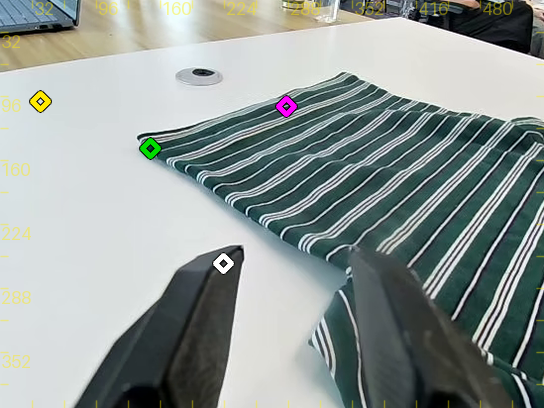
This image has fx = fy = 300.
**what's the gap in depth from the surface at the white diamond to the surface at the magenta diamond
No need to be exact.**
268 millimetres farther.

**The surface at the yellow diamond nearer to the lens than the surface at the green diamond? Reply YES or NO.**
NO

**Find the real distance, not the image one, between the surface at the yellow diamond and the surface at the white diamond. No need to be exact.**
Around 343 millimetres, point to point.

